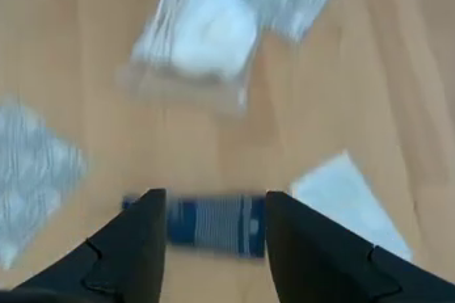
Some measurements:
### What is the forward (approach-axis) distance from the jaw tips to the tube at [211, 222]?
15.0 cm

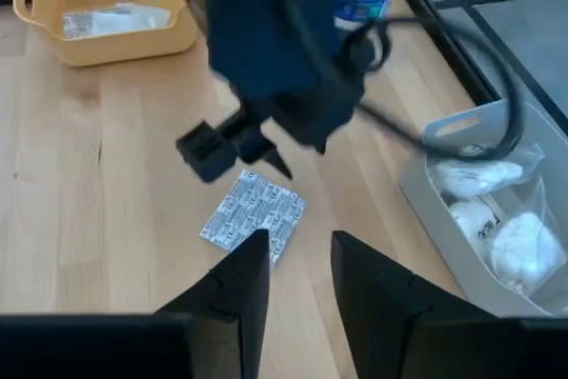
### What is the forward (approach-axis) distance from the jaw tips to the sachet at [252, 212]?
23.5 cm

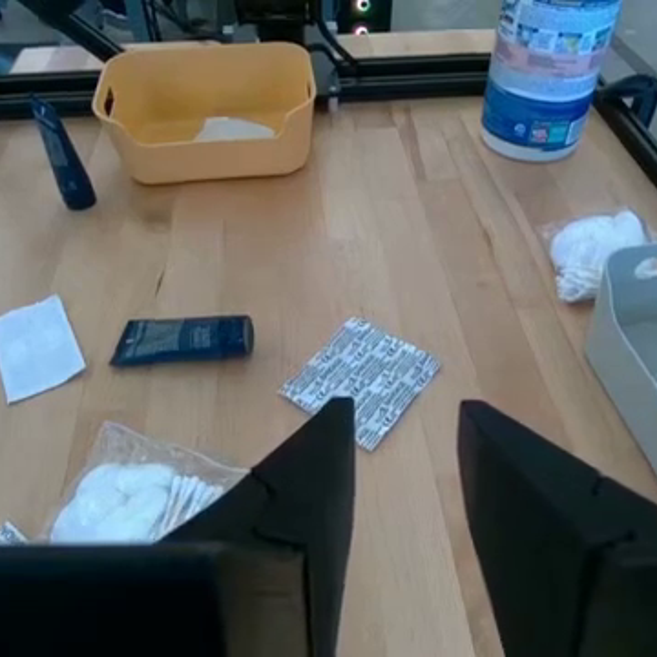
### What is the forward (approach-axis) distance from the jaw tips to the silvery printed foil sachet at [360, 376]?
29.4 cm

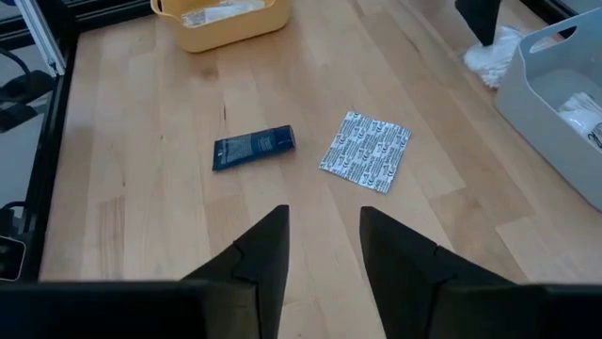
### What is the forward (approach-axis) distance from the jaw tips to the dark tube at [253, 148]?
24.8 cm

